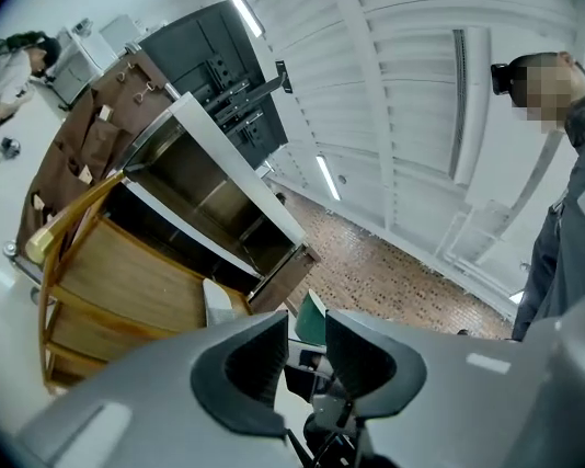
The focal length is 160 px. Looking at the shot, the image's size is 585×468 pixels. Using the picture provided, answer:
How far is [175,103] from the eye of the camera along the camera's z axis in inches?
13.70

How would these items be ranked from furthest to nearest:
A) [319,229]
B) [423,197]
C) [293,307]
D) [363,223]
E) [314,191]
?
[314,191]
[319,229]
[363,223]
[293,307]
[423,197]

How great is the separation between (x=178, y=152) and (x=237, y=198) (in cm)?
42.5

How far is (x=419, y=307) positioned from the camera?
94.77 inches

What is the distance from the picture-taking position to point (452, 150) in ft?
3.504

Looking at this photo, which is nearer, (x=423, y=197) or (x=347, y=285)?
(x=423, y=197)

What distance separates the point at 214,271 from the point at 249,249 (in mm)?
324

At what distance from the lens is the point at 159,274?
417mm

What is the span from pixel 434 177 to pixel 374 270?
2143 millimetres

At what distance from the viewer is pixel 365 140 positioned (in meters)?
2.378

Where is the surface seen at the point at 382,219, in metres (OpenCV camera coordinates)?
(2.177, -0.347, 3.633)

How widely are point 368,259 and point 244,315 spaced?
3.314 metres

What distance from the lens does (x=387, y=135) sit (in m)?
1.803

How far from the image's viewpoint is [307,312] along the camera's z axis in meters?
2.588

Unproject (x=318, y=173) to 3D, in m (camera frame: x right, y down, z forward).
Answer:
(0.722, -1.738, 4.533)

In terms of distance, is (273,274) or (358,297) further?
(358,297)

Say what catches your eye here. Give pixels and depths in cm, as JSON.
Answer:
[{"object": "slipper", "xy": [218, 303], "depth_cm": 49.5}]

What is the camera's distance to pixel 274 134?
1296mm
